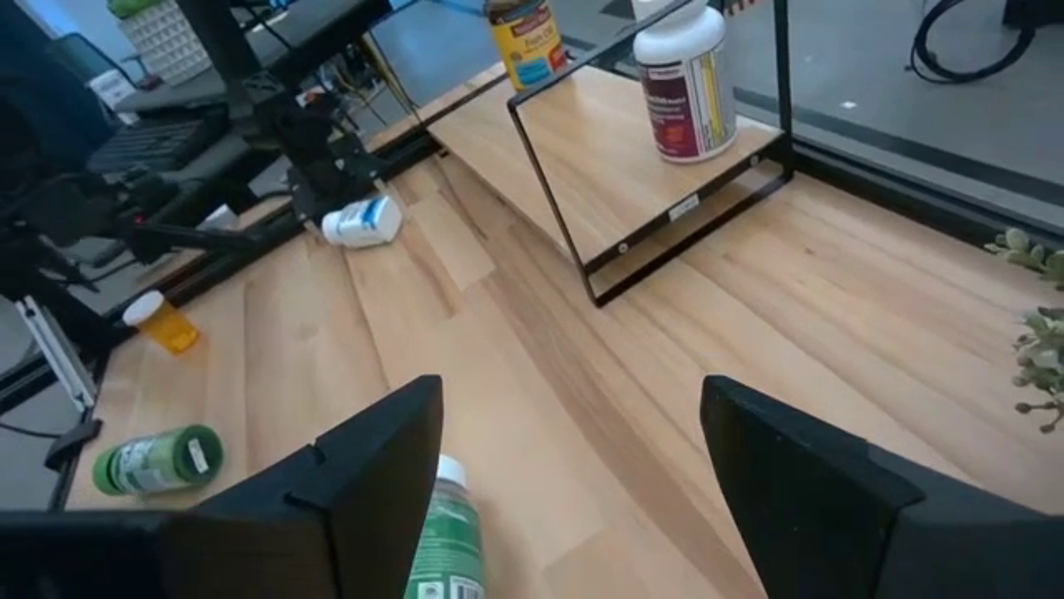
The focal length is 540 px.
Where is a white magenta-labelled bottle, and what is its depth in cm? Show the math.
Pixel: (677, 49)
Edge pixels: (645, 93), (728, 73)
Apparent size = sqrt((728 - 645)**2 + (93 - 73)**2) = 85 px
True size ~ 6.0 cm
Depth = focal length * true size / apparent size = 540 * 6.0 / 85 = 38.1 cm
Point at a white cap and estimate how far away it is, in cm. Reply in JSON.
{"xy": [145, 306], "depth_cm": 59.8}
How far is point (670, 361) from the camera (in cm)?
37.0
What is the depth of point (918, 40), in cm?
189.6
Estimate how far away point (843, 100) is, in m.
1.884
